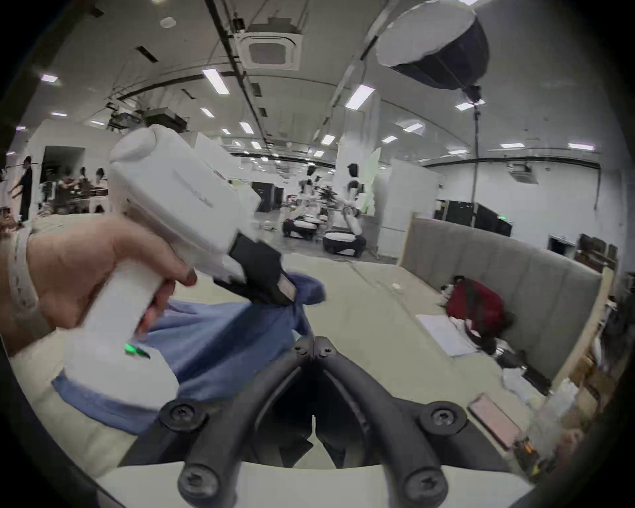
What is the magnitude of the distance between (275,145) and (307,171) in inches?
228.63

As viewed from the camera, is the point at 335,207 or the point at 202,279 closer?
the point at 202,279

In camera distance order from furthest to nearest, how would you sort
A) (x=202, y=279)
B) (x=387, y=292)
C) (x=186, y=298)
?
(x=387, y=292) → (x=202, y=279) → (x=186, y=298)

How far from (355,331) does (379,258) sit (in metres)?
2.83

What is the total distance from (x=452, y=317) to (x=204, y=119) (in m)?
10.13

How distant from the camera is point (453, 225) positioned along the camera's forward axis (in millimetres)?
757

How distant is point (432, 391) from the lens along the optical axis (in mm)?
279

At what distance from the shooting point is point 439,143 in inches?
242.51

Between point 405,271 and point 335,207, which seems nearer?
point 405,271

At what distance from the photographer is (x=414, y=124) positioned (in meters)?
5.76

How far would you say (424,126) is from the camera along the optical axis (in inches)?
225.04

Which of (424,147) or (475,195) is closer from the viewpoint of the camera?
(475,195)

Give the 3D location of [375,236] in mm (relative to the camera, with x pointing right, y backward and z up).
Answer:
(1040, -3257, 321)

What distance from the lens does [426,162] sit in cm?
741.1

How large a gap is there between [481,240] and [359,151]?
581.6cm

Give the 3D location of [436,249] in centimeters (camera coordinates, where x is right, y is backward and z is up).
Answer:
(61.7, -85.2, 2.6)

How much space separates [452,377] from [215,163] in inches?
345.86

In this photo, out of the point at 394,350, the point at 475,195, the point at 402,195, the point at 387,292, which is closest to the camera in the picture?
the point at 394,350

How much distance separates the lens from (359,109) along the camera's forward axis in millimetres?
4902

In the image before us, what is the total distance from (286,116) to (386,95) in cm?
448.7

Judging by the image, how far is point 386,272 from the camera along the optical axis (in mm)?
1014

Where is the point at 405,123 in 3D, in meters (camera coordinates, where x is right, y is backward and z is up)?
(3.486, -5.798, 5.190)

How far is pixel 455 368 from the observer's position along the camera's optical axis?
33.4cm
